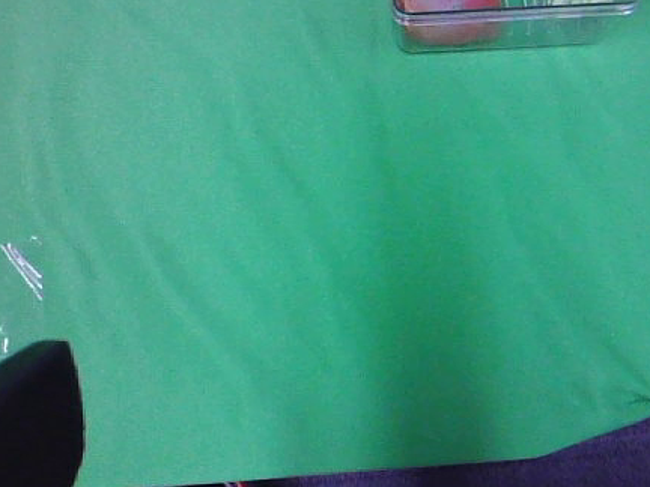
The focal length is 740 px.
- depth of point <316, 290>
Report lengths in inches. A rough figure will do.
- I'd estimate 16 inches.
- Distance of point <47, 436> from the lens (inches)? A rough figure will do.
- 4 inches from the camera.
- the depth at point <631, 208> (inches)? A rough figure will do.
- Depth: 16 inches.
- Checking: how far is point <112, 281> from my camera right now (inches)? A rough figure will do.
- 16 inches.
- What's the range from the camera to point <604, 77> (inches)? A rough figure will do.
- 16 inches or so.
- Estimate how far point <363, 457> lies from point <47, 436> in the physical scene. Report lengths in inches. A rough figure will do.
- Best guess: 11 inches.
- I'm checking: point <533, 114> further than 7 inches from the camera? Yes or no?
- yes
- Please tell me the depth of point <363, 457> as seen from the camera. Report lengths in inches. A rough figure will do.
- Maybe 15 inches.
